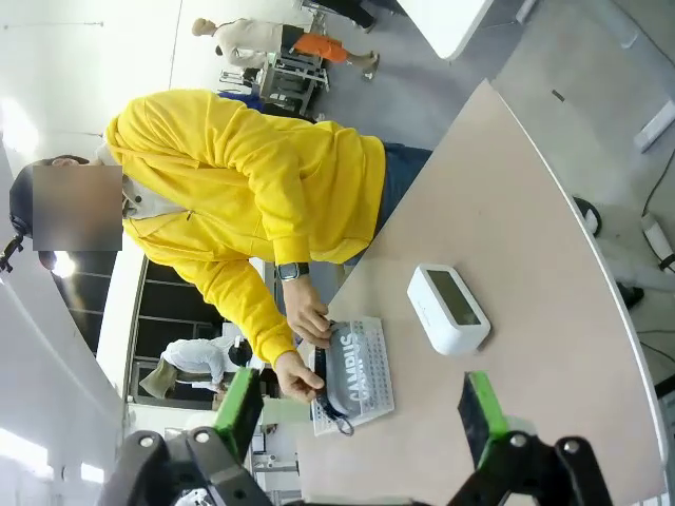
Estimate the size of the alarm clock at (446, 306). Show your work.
True span ≈ 14.5 cm
Edges: (426, 265), (470, 352)
Span in the image = √((470 − 426)² + (352 − 265)²) = 97 px
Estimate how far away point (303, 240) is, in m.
0.76
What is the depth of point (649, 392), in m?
0.26
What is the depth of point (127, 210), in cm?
82.1
